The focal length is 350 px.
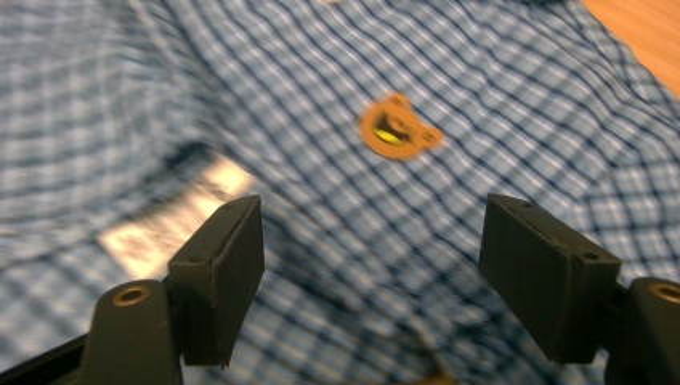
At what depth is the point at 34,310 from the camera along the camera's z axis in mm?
108

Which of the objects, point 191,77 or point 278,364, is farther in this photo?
point 191,77

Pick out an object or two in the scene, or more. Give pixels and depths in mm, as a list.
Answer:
- orange bear badge (396, 127): 140 mm

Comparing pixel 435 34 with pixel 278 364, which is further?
pixel 435 34

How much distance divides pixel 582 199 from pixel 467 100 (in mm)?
58

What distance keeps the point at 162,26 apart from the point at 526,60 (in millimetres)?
167

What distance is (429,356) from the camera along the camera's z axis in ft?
0.344

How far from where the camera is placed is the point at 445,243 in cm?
12.0

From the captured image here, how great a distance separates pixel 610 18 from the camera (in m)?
0.170

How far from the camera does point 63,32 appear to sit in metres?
0.157

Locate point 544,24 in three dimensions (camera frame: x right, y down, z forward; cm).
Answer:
(9.9, -8.1, 16.7)

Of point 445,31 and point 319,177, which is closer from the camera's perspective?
point 319,177

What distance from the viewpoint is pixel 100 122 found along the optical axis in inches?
5.47

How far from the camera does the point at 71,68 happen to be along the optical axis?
0.150m

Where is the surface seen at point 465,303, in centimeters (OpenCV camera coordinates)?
(3.7, 3.2, 10.0)

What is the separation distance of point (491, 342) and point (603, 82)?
0.131 metres

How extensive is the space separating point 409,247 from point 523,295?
0.044 m

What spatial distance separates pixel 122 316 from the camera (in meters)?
0.056
